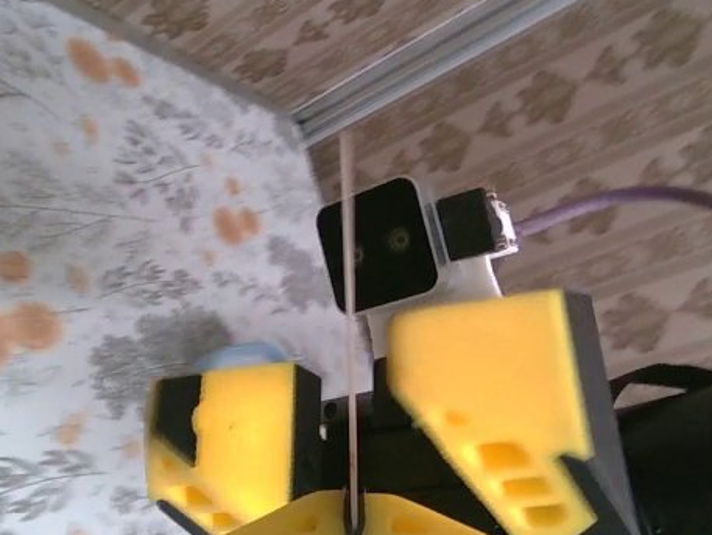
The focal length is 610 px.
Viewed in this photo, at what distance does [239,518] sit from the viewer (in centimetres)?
15.2

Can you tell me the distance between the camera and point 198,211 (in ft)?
1.802

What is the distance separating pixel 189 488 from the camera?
149 mm

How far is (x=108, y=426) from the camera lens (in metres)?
0.378

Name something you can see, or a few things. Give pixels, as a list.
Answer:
- thin credit card [348,318]

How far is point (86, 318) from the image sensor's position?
39.5 centimetres

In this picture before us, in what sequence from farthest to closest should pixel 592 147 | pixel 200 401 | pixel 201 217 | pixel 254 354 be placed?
pixel 592 147 → pixel 201 217 → pixel 254 354 → pixel 200 401

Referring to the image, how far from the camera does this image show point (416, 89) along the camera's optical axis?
81.3 cm

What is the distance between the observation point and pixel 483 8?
0.747 meters

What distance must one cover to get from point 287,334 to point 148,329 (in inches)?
7.21

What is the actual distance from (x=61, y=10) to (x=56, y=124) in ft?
0.379

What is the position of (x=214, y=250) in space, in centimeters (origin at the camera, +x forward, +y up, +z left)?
(54.6, 1.5, 12.8)

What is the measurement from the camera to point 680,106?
670 mm

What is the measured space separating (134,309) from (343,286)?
10.65 inches

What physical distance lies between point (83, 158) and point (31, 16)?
11.5 centimetres

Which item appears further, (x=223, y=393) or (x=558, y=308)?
(x=223, y=393)

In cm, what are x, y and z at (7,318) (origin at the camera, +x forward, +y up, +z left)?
(34.6, -3.0, 20.4)

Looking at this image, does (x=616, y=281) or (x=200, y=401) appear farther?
(x=616, y=281)
